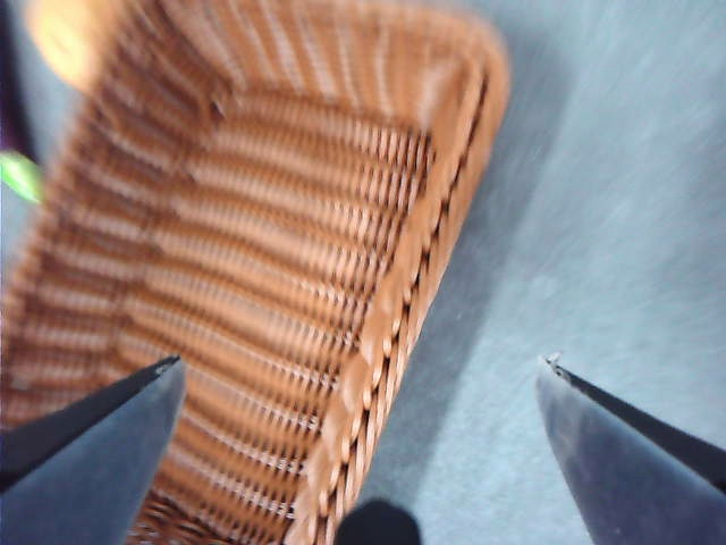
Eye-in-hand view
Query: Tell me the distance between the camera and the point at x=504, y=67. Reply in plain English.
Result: Looks like 191 millimetres.
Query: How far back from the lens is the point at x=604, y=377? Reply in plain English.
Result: 226 millimetres.
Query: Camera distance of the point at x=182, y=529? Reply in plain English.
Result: Approximately 257 millimetres.
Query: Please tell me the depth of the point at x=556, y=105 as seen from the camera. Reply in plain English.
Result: Estimated at 243 millimetres.
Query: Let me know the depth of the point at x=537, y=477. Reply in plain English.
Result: Approximately 230 millimetres.
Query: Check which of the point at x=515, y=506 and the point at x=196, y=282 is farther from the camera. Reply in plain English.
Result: It's the point at x=196, y=282.
